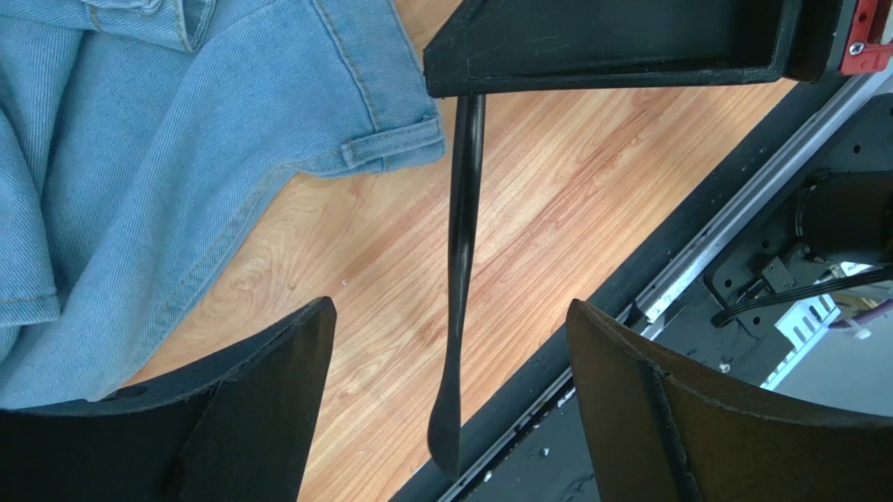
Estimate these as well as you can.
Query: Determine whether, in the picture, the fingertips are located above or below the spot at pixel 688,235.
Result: below
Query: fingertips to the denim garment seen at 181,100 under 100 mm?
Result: no
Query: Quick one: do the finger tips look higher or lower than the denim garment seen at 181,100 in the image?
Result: lower
